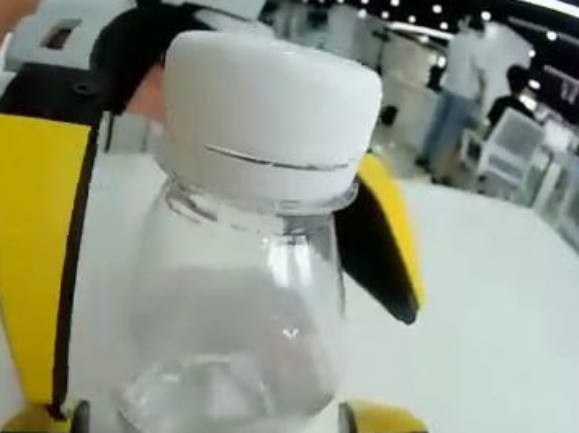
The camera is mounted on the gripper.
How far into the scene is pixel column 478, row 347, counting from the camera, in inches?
10.5 in
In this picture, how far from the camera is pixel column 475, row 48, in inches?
105.1 in
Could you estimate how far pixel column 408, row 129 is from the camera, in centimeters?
430.7 cm
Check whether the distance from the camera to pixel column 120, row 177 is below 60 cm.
Yep
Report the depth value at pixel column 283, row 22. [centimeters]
463.7 cm
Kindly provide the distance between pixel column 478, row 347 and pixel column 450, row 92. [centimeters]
326.4 cm
